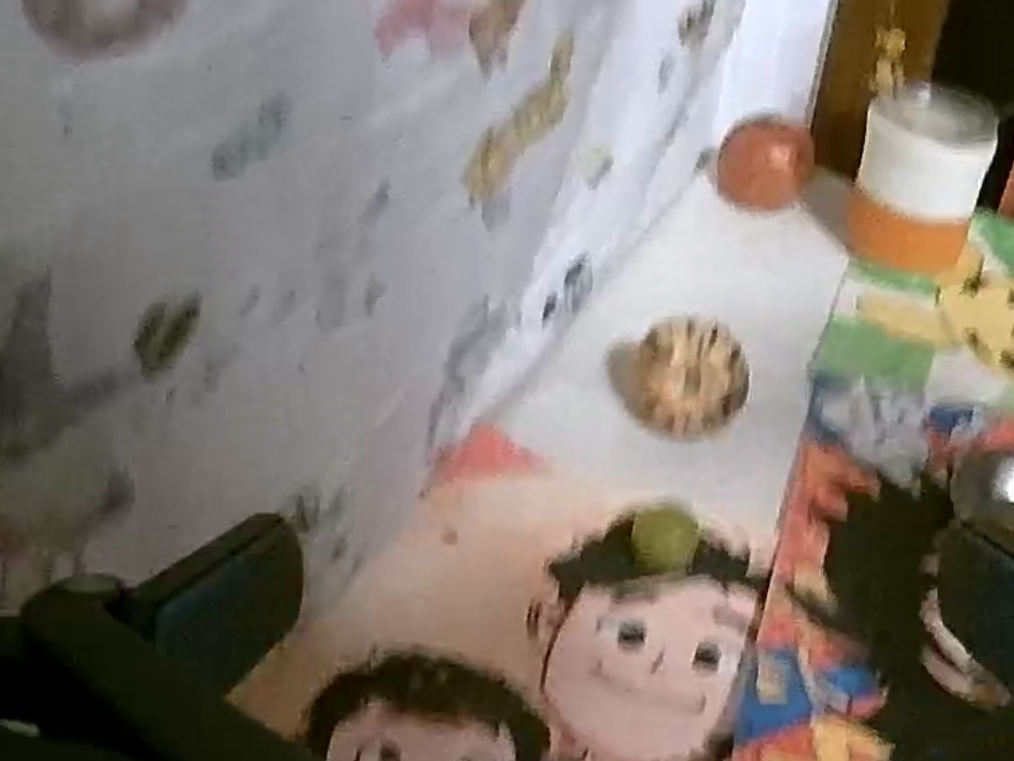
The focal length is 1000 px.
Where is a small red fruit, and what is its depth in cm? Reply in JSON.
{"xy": [762, 162], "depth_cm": 64.9}
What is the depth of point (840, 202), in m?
0.697
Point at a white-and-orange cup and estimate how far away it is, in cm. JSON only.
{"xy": [923, 172], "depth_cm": 58.4}
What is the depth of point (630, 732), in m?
0.302
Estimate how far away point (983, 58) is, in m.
0.857
